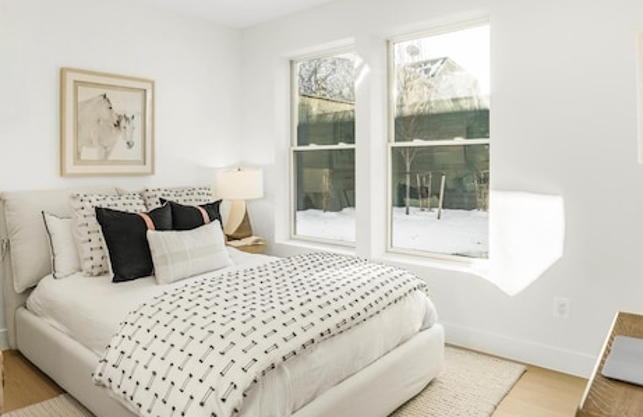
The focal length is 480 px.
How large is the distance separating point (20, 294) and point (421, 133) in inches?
119

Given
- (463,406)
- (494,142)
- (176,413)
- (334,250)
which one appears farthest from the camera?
(334,250)

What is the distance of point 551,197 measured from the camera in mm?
2981

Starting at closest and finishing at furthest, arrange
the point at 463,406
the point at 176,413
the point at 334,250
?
the point at 176,413 < the point at 463,406 < the point at 334,250

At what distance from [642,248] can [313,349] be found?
1.96 metres

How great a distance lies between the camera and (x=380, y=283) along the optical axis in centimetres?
248

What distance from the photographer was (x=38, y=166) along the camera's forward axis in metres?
3.23

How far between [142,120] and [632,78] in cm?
327

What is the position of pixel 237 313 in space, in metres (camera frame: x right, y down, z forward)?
(-0.34, 0.42, 1.93)

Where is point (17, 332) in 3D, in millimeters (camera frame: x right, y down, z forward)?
(-1947, 795, 2964)

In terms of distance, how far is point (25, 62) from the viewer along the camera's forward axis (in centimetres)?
312

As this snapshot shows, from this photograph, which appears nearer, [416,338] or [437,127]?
[416,338]

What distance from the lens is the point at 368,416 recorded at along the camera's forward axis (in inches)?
84.4

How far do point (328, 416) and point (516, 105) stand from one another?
7.30 ft

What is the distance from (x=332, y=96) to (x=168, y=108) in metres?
1.42

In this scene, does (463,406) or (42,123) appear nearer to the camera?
(463,406)

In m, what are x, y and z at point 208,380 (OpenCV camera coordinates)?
(-0.38, 0.58, 1.60)

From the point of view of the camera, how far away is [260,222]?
4.55m

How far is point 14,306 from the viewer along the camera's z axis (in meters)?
2.98

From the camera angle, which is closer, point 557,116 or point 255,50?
point 557,116

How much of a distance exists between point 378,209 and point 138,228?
1883mm

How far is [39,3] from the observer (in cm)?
317

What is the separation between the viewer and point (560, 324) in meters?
2.99
